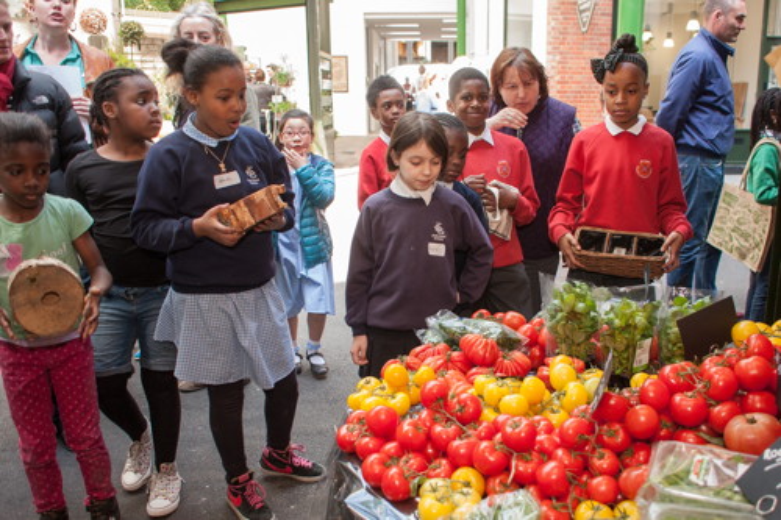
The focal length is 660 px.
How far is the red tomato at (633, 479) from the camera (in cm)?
140.6
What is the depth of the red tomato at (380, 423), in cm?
174.9
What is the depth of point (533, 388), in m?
1.830
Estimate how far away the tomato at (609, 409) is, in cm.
160.2
